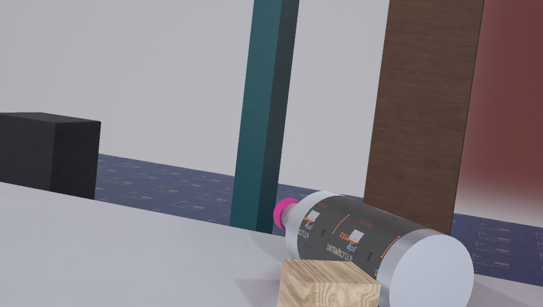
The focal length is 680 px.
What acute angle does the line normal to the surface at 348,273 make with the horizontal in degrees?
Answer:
90
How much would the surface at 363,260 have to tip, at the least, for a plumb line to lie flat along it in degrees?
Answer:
14
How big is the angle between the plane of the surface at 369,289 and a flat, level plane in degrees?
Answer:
90
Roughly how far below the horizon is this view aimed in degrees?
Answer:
6
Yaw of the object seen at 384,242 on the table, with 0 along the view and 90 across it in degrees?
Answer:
26
